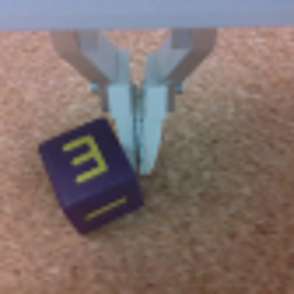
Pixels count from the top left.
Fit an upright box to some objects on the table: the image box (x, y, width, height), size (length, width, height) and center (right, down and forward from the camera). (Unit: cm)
purple cube: [38, 119, 106, 115], [3.2, 3.1, 4.4], [-2.4, 1.6, 17.0] cm

